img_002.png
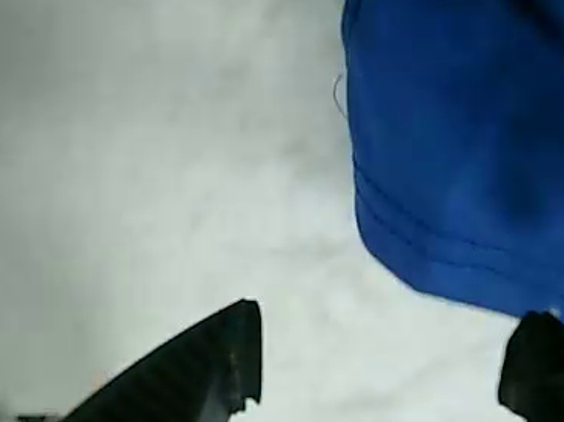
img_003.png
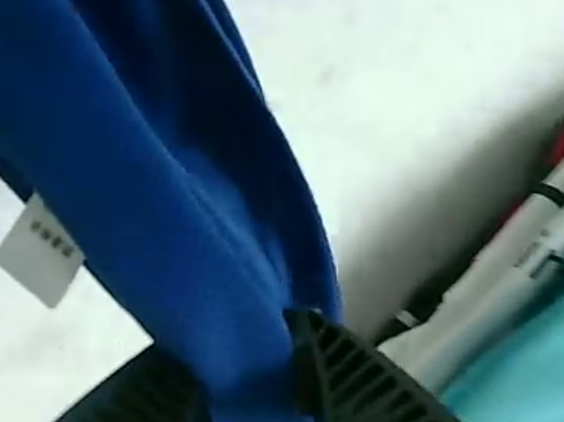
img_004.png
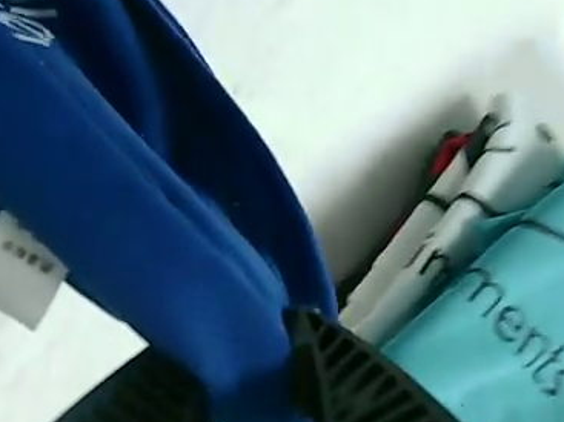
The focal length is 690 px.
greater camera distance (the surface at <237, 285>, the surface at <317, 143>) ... the surface at <317, 143>
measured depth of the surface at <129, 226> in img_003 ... 4.4 inches
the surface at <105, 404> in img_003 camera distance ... 4.1 inches
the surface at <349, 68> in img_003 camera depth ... 9.7 inches
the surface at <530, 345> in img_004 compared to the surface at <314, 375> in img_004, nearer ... the surface at <314, 375> in img_004
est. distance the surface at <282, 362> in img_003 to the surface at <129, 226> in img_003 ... 1.4 inches
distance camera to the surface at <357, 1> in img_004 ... 11.1 inches
